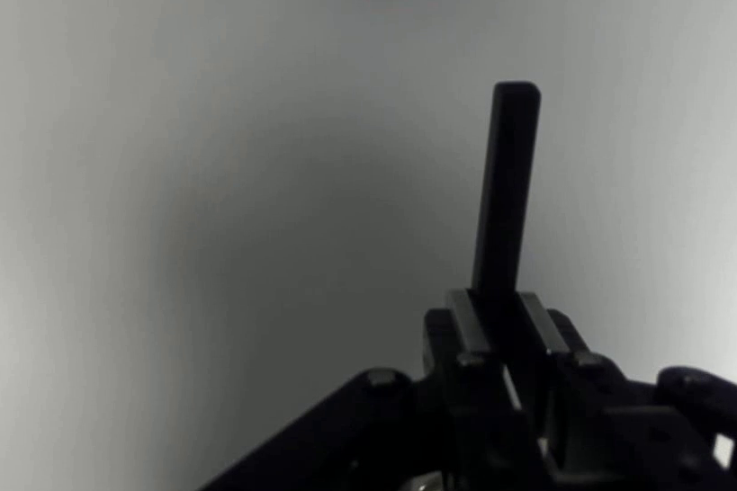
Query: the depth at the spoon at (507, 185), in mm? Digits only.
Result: 157
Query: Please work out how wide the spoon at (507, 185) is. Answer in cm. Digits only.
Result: 1.1
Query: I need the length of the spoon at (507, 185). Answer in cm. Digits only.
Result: 5.5
